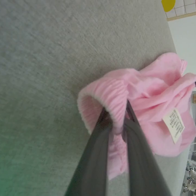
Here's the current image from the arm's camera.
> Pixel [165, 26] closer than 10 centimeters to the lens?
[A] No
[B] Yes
A
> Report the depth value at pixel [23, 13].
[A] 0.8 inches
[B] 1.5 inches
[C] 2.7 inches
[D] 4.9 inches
C
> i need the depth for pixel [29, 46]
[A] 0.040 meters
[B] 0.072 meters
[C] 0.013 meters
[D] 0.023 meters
B
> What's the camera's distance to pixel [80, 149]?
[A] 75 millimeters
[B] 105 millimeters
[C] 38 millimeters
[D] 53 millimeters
B
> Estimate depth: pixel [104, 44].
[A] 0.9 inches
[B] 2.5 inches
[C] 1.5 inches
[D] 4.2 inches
D
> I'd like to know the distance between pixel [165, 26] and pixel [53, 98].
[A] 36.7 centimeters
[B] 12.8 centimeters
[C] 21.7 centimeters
C
